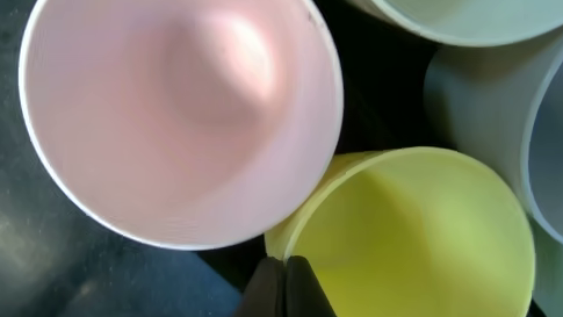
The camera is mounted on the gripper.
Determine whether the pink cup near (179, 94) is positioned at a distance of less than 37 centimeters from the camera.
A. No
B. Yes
B.
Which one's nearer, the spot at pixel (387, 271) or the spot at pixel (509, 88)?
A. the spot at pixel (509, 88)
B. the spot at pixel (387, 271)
A.
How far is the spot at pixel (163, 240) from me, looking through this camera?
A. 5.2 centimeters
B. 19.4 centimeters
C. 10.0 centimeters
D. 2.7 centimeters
C.
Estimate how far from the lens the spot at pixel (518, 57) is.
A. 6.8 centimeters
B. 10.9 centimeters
B.
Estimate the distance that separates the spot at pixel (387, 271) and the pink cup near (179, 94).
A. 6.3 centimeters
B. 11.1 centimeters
B.
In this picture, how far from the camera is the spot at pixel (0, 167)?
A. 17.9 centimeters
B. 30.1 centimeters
A.
